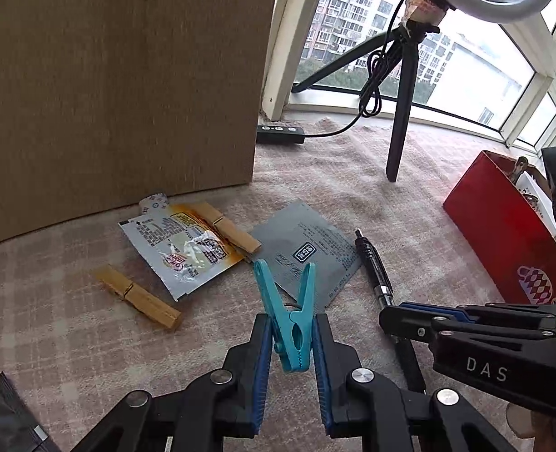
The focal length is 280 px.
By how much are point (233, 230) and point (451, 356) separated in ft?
0.488

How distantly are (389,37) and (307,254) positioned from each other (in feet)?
0.827

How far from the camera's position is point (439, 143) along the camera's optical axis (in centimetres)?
43.9

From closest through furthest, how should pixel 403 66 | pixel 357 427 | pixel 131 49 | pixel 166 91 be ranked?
pixel 357 427 → pixel 131 49 → pixel 166 91 → pixel 403 66

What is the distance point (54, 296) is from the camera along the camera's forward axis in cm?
13.4

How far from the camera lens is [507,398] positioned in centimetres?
5.8

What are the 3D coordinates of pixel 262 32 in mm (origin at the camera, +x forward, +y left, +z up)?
(160, 13, 135)

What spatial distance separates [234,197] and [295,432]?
17.5cm

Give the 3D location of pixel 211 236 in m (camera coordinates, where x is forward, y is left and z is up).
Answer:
(0.180, 0.044, -0.007)

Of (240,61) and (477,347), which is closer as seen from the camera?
(477,347)

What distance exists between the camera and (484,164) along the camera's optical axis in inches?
8.91

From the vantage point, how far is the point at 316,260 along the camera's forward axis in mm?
196

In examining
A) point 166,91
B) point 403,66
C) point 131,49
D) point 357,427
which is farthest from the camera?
point 403,66

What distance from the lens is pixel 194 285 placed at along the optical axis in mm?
151

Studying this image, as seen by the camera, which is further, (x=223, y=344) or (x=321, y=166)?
(x=321, y=166)

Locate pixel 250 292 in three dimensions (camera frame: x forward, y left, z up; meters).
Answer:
(0.172, 0.018, -0.042)

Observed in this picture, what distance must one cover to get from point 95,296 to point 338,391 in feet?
0.499

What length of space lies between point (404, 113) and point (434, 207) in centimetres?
11.3

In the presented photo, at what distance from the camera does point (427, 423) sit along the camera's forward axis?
0.055 meters

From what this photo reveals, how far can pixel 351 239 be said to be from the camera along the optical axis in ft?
0.724

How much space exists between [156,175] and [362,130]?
29.0 centimetres

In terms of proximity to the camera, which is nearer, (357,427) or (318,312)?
(357,427)

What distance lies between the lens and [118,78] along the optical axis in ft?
0.451
